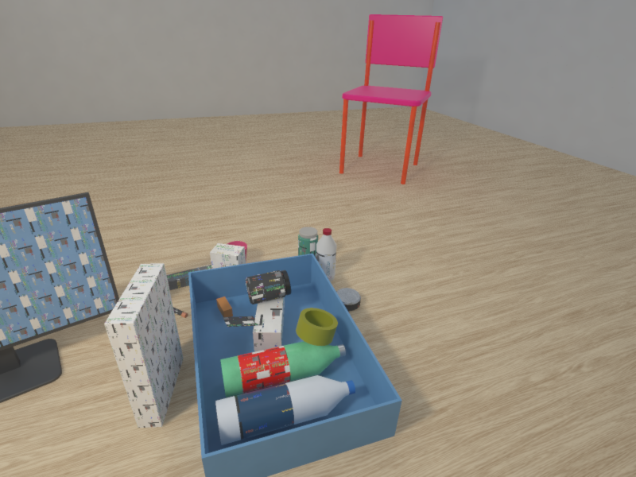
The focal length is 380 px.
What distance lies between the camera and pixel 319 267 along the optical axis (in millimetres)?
1206

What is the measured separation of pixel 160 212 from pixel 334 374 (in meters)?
1.212

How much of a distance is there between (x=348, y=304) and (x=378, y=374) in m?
0.341

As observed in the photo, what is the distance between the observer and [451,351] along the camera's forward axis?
107.1 cm

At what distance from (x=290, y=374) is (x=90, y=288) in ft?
1.840

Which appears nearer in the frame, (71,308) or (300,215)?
(71,308)

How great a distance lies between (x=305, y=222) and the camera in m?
1.741

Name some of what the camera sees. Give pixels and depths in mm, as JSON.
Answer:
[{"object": "card", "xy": [240, 321], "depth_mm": 1027}, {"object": "block", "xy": [224, 307], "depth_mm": 1157}, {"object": "can", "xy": [350, 298], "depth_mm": 1210}]

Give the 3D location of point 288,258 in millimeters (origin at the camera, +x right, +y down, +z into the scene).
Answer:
(-95, 67, 1250)

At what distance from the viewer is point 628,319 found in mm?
1212

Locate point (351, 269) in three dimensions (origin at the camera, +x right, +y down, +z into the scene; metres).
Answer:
(0.126, 0.117, 1.414)

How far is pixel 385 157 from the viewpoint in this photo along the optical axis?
262.7cm

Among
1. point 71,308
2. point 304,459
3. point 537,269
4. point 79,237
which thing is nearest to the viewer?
point 304,459

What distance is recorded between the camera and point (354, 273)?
139.6 centimetres

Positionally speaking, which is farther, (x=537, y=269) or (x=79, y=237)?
(x=537, y=269)

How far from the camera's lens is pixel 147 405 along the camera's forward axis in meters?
0.809

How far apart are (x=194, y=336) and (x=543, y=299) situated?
1129 mm

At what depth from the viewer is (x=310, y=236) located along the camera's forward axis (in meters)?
1.335
